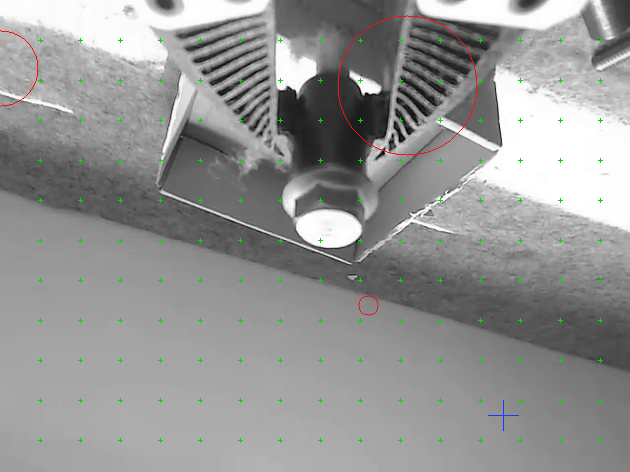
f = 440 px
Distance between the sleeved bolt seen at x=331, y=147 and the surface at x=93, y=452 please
About 0.368 meters
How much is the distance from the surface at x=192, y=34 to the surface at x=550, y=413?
About 0.569 meters
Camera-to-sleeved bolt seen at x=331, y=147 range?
About 0.104 meters
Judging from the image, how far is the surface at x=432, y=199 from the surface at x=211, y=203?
About 0.150 meters
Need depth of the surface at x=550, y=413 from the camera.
About 0.503 meters
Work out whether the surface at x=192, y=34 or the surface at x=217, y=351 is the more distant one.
The surface at x=217, y=351
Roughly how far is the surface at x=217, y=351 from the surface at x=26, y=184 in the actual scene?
About 0.243 meters
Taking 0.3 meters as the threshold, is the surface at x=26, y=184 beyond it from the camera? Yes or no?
Yes
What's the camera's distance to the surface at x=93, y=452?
About 0.360 meters
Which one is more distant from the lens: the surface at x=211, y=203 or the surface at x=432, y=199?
The surface at x=211, y=203
